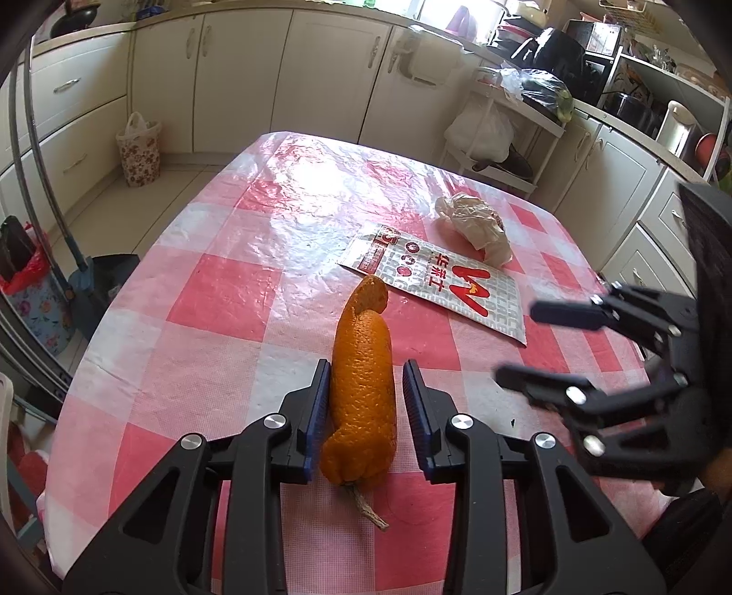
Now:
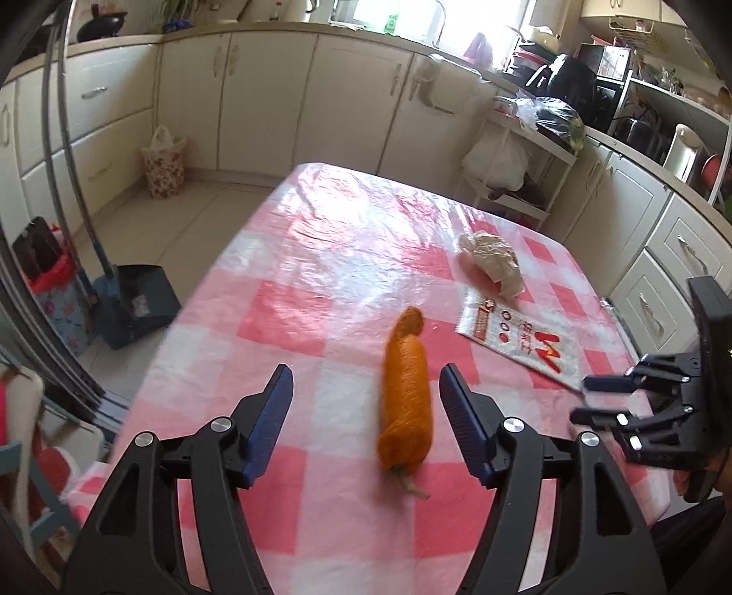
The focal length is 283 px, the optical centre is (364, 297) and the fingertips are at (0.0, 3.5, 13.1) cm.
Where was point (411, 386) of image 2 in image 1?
[365, 378]
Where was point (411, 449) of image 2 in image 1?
[367, 460]
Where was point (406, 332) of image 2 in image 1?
[364, 308]
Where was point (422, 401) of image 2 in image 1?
[381, 398]
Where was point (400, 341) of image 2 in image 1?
[354, 318]
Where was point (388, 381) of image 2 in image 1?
[337, 372]
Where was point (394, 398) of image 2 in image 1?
[343, 395]
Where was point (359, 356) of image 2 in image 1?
[308, 338]
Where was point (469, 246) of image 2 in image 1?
[447, 209]
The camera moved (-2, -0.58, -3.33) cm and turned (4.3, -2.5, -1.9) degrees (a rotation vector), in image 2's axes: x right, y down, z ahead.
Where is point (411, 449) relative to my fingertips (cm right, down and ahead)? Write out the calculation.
Same point in image 1: (367, 460)
Lens distortion: large, but it has little effect on this depth
With the camera's turn undone = (367, 460) rotated by (-4.3, 2.5, 1.9) degrees = (374, 490)
Parallax in y = 490 - 449 = 41 px
Pixels from centre = 490 - 297 = 193 px
Depth = (focal length * move down - pixels from centre * move ahead) / parallax = (283 * (-0.58) - 193 * (-3.33)) / 41 = (-164.14 - (-642.69)) / 41 = 478.55 / 41 = 11.7 cm
Right of the camera ~ 2.2 cm
Down from the camera ~ 7.1 cm
Offset = (right, down, depth) - fingertips = (2.2, 7.1, 11.7) - (0.0, 3.5, 13.1) = (2.2, 3.6, -1.4) cm
Is that point where the fingertips would close? no
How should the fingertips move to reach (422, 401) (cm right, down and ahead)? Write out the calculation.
Same point in image 1: (381, 398)
Lens distortion: too large to triangulate
Depth ~ 12.9 cm
Right of the camera ~ 2.9 cm
Down from the camera ~ 5.1 cm
Offset = (right, down, depth) - fingertips = (2.9, 5.1, 12.9) - (0.0, 3.5, 13.1) = (2.9, 1.6, -0.2) cm
Is that point where the fingertips would close? maybe
